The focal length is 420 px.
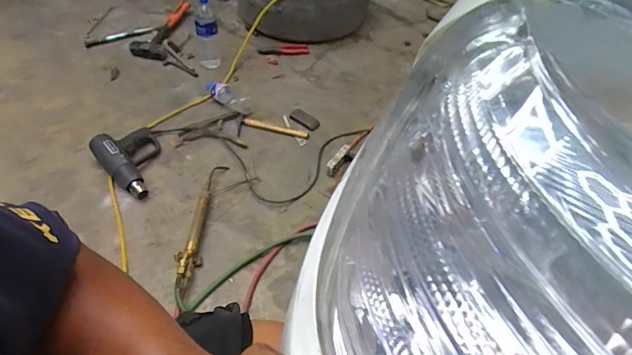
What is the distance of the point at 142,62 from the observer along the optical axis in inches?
56.76

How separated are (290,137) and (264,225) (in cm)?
34.3

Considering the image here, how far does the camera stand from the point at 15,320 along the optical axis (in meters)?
0.223

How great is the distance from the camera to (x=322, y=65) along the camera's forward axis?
166.0 cm

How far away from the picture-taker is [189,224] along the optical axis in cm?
105.8

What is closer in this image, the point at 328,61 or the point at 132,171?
the point at 132,171

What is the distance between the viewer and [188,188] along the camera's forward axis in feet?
3.656

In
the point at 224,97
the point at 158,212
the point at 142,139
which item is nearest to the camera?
the point at 158,212

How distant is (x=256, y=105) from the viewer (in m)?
1.325

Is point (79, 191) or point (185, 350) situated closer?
point (185, 350)

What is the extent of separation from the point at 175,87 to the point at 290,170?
0.530 m

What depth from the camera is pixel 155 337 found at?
30.2cm

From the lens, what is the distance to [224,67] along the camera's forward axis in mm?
1552

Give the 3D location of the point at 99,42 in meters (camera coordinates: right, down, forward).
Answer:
(-0.800, -0.498, 1.535)

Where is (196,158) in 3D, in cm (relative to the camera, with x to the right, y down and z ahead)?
(-34.2, -5.3, 119.2)

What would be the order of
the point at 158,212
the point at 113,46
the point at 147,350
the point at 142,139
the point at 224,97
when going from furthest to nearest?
the point at 113,46 > the point at 224,97 > the point at 142,139 > the point at 158,212 > the point at 147,350

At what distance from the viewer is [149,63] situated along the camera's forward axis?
1.440 m

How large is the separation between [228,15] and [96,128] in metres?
0.786

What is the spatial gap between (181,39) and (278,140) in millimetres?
622

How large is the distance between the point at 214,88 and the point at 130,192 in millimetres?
455

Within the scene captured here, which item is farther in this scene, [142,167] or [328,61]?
[328,61]

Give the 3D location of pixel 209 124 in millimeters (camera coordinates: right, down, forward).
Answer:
(-334, -165, 1301)

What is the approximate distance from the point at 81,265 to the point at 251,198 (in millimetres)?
767
